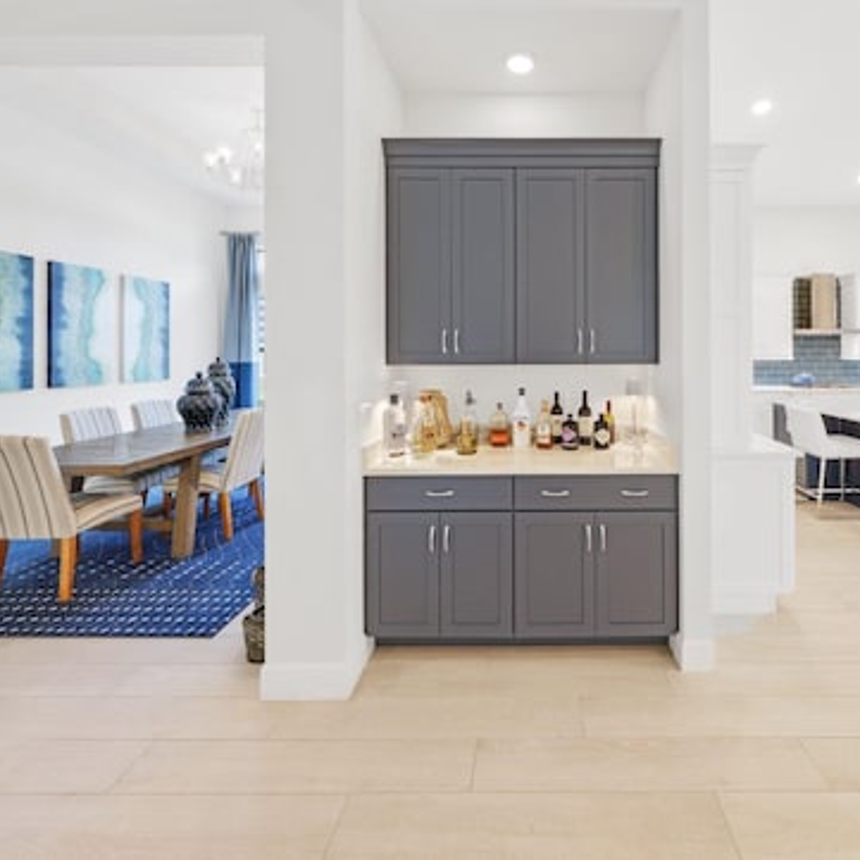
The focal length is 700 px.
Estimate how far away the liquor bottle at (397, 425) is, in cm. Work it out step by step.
Endpoints: (396, 393), (396, 457)
Real span ≈ 31.6 cm
Span in the image = 457 − 393 = 64 px
Distance = focal length × real span ÷ span in the image = 700 × 31.6 ÷ 64 = 345.6 cm
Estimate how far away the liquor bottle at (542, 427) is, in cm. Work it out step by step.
Endpoints: (545, 399), (543, 449)
Real span ≈ 25.2 cm
Span in the image = √((545 − 543)² + (449 − 399)²) = 50 px
Distance = focal length × real span ÷ span in the image = 700 × 25.2 ÷ 50 = 352.8 cm
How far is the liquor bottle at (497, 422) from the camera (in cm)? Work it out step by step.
Endpoints: (499, 401), (501, 447)
Real span ≈ 23.1 cm
Span in the image = √((501 − 499)² + (447 − 401)²) = 46 px
Distance = focal length × real span ÷ span in the image = 700 × 23.1 ÷ 46 = 351.5 cm
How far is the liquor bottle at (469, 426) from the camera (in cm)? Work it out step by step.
Endpoints: (468, 390), (467, 455)
Real span ≈ 31.8 cm
Span in the image = √((468 − 467)² + (455 − 390)²) = 65 px
Distance = focal length × real span ÷ span in the image = 700 × 31.8 ÷ 65 = 342.5 cm
